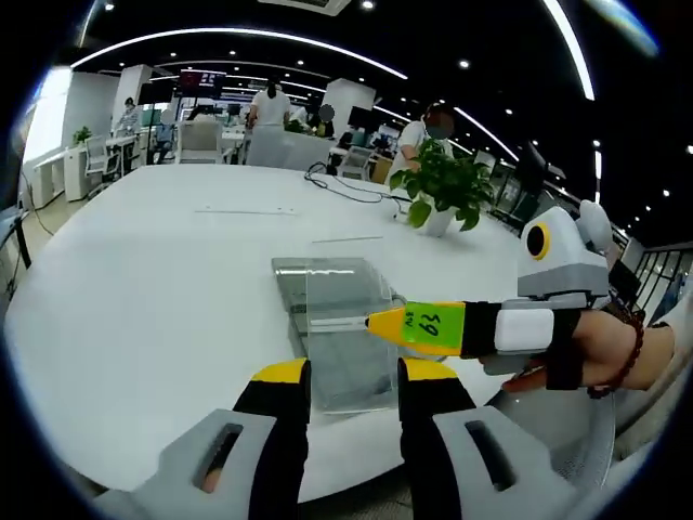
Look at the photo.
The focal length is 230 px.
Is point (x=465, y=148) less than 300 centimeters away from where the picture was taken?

No.

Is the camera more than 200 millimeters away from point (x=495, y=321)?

No.

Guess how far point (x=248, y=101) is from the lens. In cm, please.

451.2

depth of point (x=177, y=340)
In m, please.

0.191

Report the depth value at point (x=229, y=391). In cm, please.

17.2

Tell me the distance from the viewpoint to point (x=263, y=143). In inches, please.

39.7

